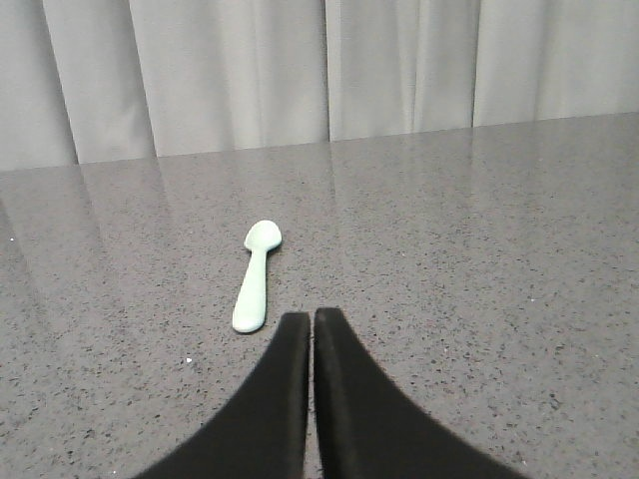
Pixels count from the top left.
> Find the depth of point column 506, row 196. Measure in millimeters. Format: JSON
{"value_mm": 510}
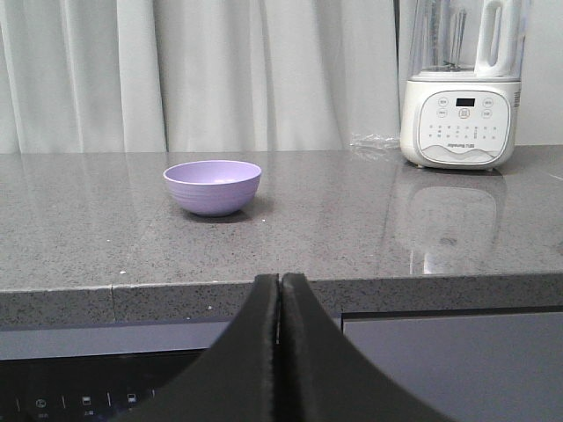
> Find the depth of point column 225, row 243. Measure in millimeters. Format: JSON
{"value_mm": 513}
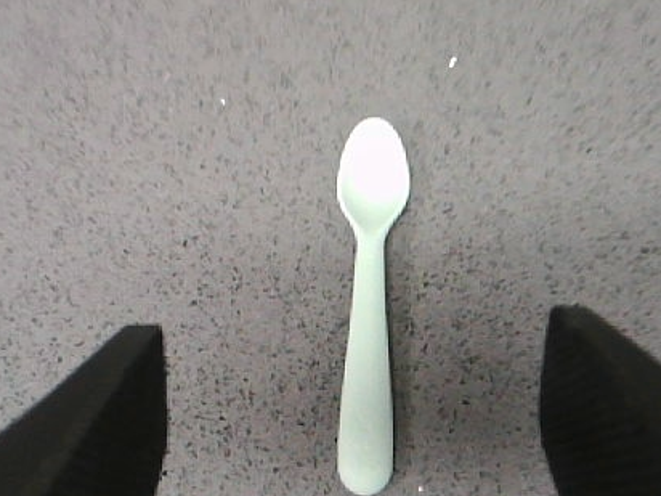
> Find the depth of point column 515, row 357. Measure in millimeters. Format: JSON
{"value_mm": 341}
